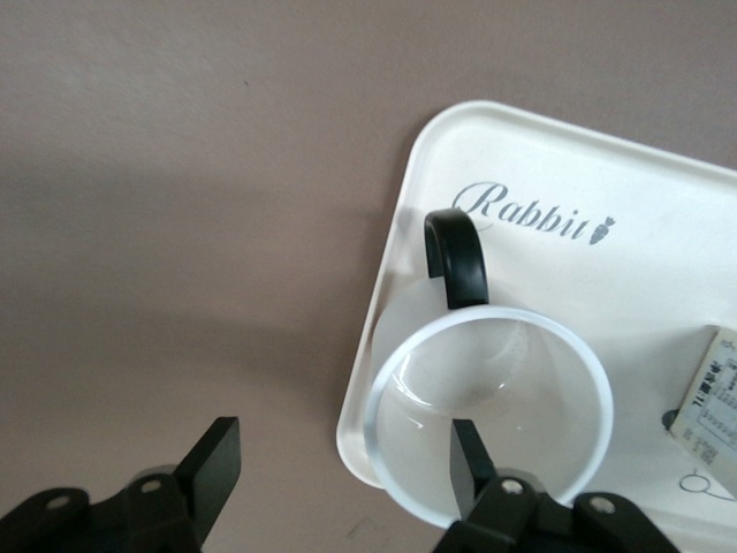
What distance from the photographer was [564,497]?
17.9 cm

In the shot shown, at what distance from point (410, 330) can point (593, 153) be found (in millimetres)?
143

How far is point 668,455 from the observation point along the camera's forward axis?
27.1 cm

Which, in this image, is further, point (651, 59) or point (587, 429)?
point (651, 59)

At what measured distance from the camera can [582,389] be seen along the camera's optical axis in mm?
185

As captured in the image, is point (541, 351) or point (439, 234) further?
point (541, 351)

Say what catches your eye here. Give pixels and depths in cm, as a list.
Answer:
- white cup (489,404): 25.7 cm
- cream tray (645,266): 24.3 cm

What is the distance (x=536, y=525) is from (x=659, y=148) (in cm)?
21.5

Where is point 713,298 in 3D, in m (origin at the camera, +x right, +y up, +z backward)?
(0.191, -0.010, -0.248)

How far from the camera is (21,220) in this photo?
0.24 meters

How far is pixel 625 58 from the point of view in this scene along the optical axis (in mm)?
223

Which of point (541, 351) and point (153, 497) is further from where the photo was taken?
point (541, 351)

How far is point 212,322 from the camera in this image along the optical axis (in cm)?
25.3

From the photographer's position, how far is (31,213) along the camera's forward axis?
0.783 feet

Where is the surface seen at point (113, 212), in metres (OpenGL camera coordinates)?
(-0.140, 0.037, -0.239)

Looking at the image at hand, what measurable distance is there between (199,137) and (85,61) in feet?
0.22

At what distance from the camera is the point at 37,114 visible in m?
0.23

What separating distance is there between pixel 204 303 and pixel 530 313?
176mm
